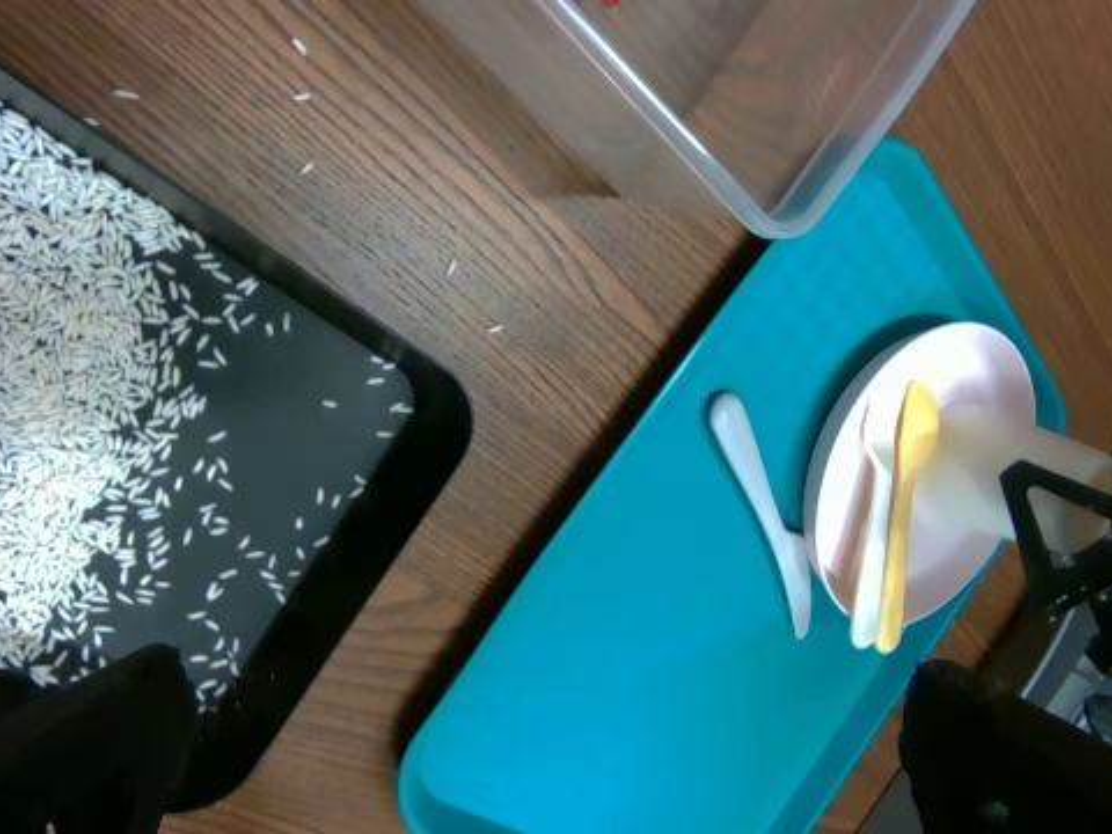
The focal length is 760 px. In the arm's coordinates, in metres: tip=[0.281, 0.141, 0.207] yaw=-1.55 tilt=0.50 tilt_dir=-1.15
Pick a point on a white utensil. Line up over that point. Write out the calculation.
White utensil: pixel (728, 415)
Where the gripper would land: (289, 368)
Gap right in the picture ≈ 0.202 m
Gap up in the picture ≈ -0.038 m
Picture right, in the arm's axes = (cos(yaw), sin(yaw)) = (cos(-1.55), sin(-1.55)) = (0.021, -1.000)
Picture up, in the arm's axes = (-sin(yaw), cos(yaw)) = (1.000, 0.021)
Move = gap right · picture right + gap up · picture up = 0.202 · (0.021, -1.000) + (-0.038) · (1.000, 0.021) = (-0.034, -0.203) m
Target = tip + move = (0.281, 0.141) + (-0.034, -0.203) = (0.247, -0.062) m
Distance to move = √((-0.034)² + (-0.203)²) = 0.206 m
Already lined up (within 0.02 m)? 0.206 ≥ 0.02, so no
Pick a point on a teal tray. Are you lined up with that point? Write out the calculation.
Teal tray: pixel (642, 714)
Where the gripper would land: (289, 368)
Gap right in the picture ≈ 0.169 m
Gap up in the picture ≈ -0.207 m
Picture right, in the arm's axes = (cos(yaw), sin(yaw)) = (cos(-1.55), sin(-1.55)) = (0.021, -1.000)
Picture up, in the arm's axes = (-sin(yaw), cos(yaw)) = (1.000, 0.021)
Move = gap right · picture right + gap up · picture up = 0.169 · (0.021, -1.000) + (-0.207) · (1.000, 0.021) = (-0.203, -0.173) m
Target = tip + move = (0.281, 0.141) + (-0.203, -0.173) = (0.078, -0.032) m
Distance to move = √((-0.203)² + (-0.173)²) = 0.267 m
Lined up (within 0.02 m)? 0.267 ≥ 0.02, so no
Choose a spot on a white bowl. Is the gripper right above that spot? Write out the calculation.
White bowl: pixel (960, 357)
Where the gripper would land: (289, 368)
Gap right in the picture ≈ 0.368 m
Gap up in the picture ≈ -0.022 m
Picture right, in the arm's axes = (cos(yaw), sin(yaw)) = (cos(-1.55), sin(-1.55)) = (0.021, -1.000)
Picture up, in the arm's axes = (-sin(yaw), cos(yaw)) = (1.000, 0.021)
Move = gap right · picture right + gap up · picture up = 0.368 · (0.021, -1.000) + (-0.022) · (1.000, 0.021) = (-0.014, -0.368) m
Target = tip + move = (0.281, 0.141) + (-0.014, -0.368) = (0.267, -0.227) m
Distance to move = √((-0.014)² + (-0.368)²) = 0.368 m
Lined up (within 0.02 m)? 0.368 ≥ 0.02, so no
